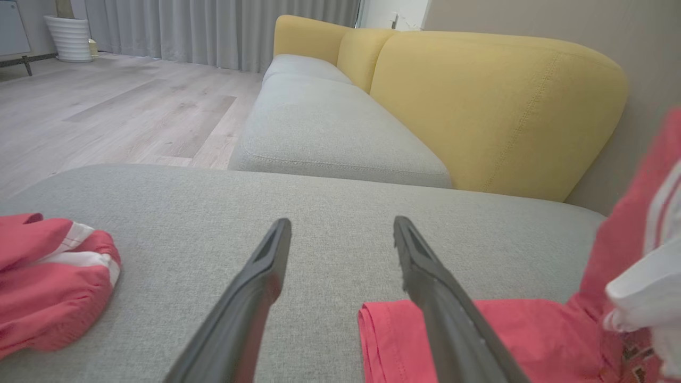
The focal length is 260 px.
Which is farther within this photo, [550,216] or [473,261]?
[550,216]

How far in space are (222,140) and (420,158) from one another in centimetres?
113.7

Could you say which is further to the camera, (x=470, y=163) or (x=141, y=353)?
(x=470, y=163)

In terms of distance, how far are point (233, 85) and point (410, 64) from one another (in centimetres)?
203.6

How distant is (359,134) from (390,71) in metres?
0.759

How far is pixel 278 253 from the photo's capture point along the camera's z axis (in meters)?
0.086

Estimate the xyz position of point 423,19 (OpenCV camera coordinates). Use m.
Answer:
(0.519, -1.160, 1.606)

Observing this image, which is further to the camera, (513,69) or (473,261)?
(513,69)

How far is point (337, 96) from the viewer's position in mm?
1041

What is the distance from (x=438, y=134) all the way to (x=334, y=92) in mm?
496

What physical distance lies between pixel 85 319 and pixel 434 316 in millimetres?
227

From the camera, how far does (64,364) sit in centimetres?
15.5

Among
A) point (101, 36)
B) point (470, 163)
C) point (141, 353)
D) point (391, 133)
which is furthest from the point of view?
point (101, 36)

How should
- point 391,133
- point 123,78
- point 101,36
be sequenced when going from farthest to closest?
point 101,36, point 123,78, point 391,133

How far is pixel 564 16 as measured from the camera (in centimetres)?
76.1

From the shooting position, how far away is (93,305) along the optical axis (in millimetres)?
172

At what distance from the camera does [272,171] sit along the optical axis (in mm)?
562

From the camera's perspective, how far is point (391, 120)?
954mm

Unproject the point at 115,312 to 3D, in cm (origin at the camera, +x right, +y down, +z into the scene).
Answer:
(-17.0, 8.2, 18.8)

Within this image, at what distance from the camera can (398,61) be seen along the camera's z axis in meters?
1.176

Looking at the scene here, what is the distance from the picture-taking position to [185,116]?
158.6 cm

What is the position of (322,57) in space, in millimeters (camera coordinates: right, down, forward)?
(-180, -1435, 2533)

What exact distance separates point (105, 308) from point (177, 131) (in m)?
1.456
